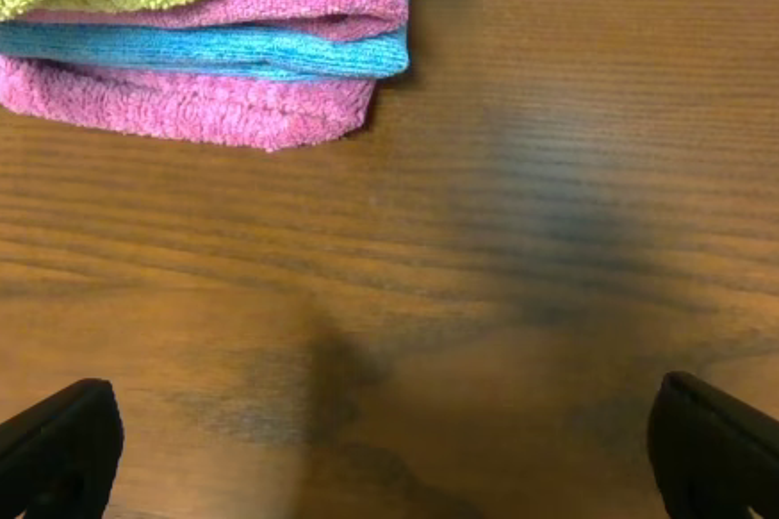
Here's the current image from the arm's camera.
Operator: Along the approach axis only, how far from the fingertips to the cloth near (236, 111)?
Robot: 13.4 cm along the approach axis.
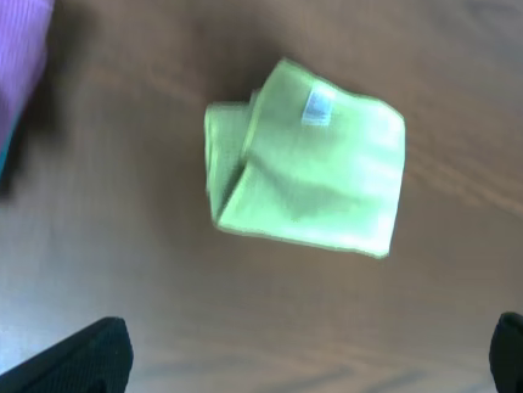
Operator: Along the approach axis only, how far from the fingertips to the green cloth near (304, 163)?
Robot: 20.6 cm along the approach axis.
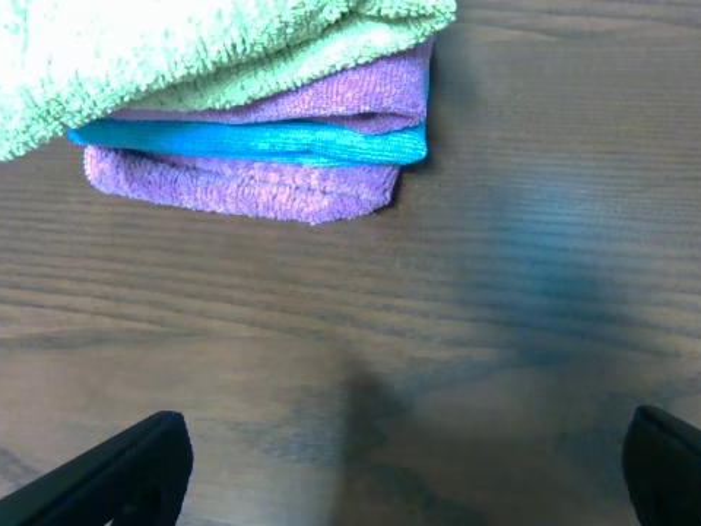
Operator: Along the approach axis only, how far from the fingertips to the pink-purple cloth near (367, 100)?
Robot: 10.7 cm along the approach axis.
